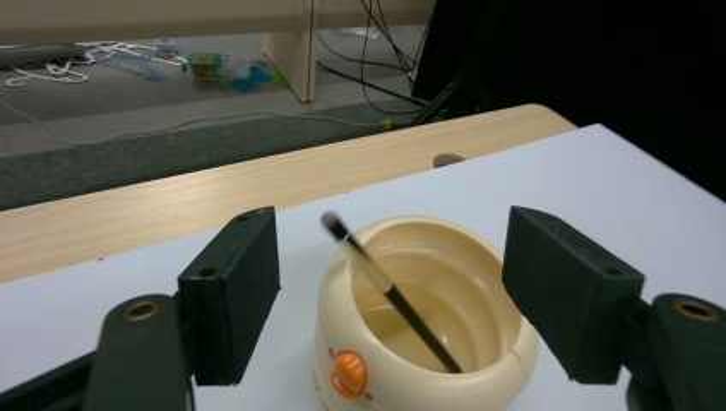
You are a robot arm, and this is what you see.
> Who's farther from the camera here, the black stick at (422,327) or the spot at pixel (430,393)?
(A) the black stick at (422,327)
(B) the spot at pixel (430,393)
(A) the black stick at (422,327)
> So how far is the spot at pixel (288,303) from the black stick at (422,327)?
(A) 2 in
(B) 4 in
(B) 4 in
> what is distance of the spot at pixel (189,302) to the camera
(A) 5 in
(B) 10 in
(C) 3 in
(C) 3 in
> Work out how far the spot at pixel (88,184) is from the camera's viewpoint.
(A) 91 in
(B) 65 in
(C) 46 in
(C) 46 in
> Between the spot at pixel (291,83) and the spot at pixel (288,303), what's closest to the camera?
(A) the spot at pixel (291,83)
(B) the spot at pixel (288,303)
(B) the spot at pixel (288,303)
